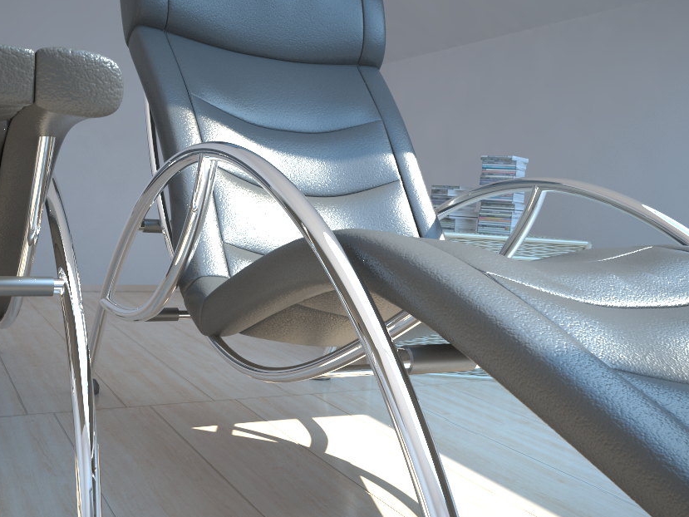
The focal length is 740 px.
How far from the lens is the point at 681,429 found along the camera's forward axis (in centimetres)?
60

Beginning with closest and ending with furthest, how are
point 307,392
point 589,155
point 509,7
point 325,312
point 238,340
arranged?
point 325,312
point 307,392
point 238,340
point 589,155
point 509,7

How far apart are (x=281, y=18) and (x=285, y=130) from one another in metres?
0.34

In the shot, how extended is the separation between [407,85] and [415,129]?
30cm

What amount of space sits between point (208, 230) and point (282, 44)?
72 cm

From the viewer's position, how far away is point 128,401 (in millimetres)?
2011

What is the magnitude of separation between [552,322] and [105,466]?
3.68 ft

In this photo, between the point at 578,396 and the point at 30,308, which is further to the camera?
the point at 30,308

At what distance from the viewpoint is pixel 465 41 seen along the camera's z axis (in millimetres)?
4078

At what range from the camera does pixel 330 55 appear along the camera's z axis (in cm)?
205

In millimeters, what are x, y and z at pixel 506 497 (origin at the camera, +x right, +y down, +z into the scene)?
(336, 496, 1528)

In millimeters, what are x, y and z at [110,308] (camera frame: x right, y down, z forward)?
(-563, 121, 1758)

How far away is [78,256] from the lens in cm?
407

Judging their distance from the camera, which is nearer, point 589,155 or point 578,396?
point 578,396

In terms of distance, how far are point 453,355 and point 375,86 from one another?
1.39 meters

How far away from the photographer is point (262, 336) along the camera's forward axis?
1415 millimetres

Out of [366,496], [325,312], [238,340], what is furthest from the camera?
[238,340]

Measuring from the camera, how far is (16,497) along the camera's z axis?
134cm

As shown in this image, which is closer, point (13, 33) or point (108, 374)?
point (108, 374)

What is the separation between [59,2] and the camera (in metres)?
3.90

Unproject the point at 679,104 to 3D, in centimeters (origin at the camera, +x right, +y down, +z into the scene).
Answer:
(132, -61, 297)

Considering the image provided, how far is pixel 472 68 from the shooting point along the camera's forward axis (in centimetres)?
405

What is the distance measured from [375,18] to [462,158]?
208 centimetres
